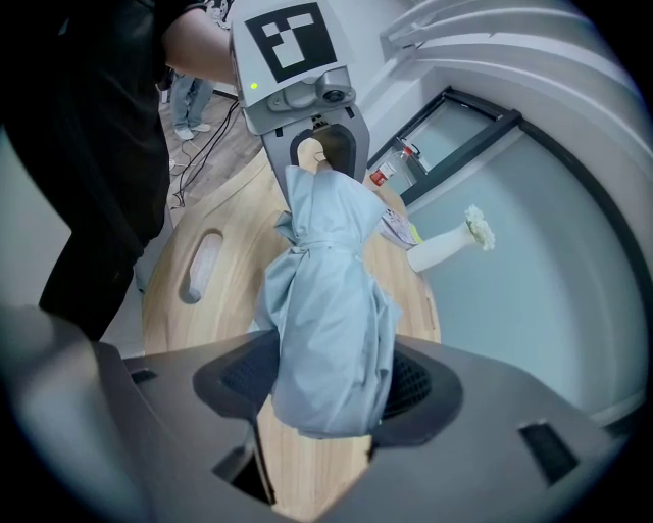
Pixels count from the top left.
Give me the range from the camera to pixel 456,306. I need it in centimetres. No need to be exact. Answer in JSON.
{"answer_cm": 71}
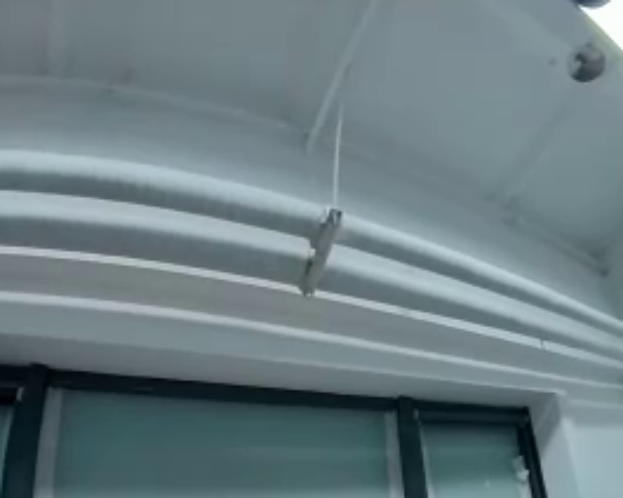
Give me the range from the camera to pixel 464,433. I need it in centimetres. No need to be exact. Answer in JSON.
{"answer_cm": 169}
